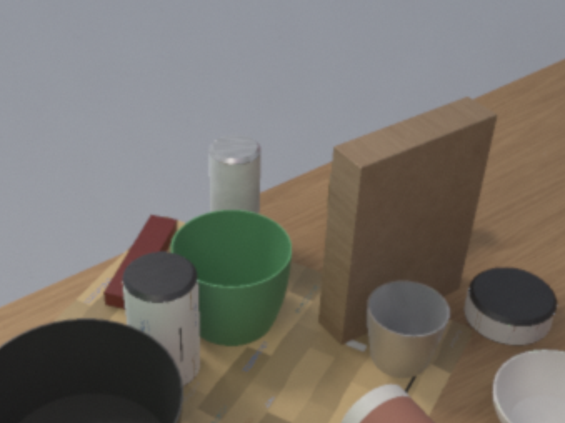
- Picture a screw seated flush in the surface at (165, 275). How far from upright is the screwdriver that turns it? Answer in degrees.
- About 0 degrees
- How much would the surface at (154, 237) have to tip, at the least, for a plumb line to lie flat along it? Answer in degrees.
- About 89 degrees
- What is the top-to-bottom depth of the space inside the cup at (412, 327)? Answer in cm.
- About 6.4cm
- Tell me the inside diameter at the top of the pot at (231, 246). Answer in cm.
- About 11.3cm
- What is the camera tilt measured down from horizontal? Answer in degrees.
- About 38 degrees
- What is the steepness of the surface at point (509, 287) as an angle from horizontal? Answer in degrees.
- About 0 degrees
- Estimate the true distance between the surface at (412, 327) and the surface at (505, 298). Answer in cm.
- About 9.6cm
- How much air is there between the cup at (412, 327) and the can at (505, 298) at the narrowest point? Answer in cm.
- About 5.2cm
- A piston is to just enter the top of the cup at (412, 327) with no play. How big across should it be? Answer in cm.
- About 7.1cm
